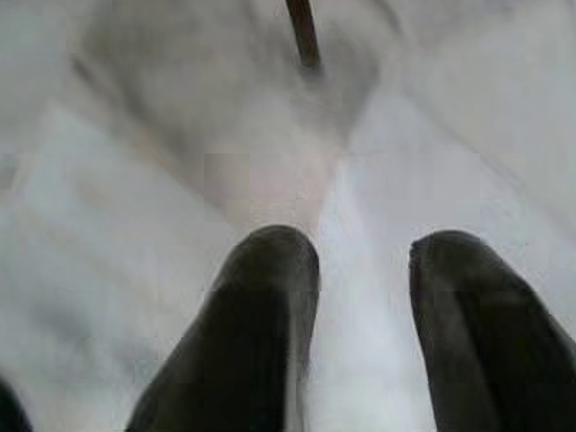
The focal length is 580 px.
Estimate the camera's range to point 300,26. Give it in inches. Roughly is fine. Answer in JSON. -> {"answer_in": 22}
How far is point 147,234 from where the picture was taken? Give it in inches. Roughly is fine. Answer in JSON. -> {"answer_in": 26}
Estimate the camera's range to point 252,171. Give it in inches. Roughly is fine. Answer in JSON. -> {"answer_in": 25}
